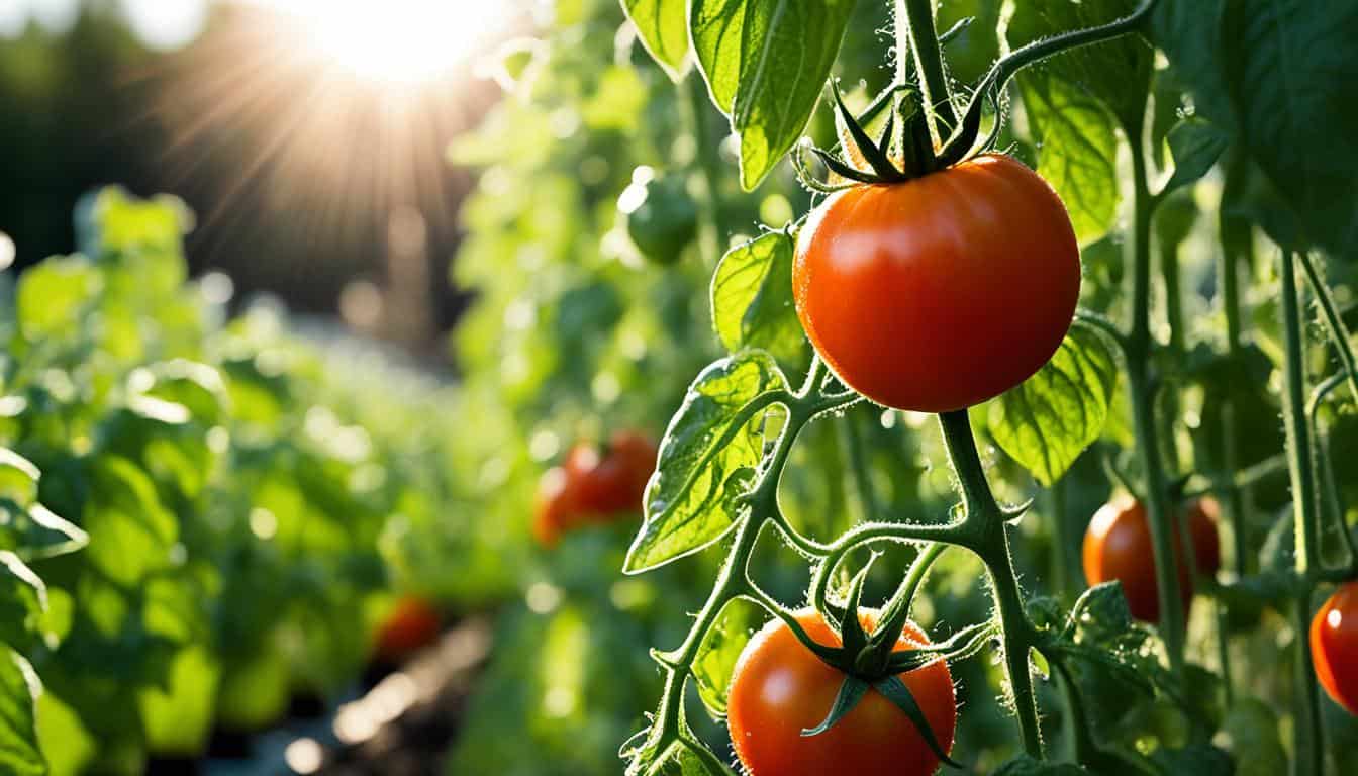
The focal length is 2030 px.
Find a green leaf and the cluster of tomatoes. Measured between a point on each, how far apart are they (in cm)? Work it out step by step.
Green leaf: pixel (706, 460), depth ≈ 54.3 cm
Cluster of tomatoes: pixel (594, 485), depth ≈ 132.6 cm
Offset across the image ≈ 7.7 cm
Depth offset = 132.6 - 54.3 = 78.3 cm
Distance = √(offset across the image² + depth offset²) = √(7.7² + 78.3²) = 78.7 cm
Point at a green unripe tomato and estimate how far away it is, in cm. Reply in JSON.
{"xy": [659, 215], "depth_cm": 83.3}
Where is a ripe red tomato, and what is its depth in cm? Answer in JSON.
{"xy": [939, 284], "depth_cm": 49.1}
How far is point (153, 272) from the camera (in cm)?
137.9
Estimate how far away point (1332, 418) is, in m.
0.693
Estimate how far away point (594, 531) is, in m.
1.405
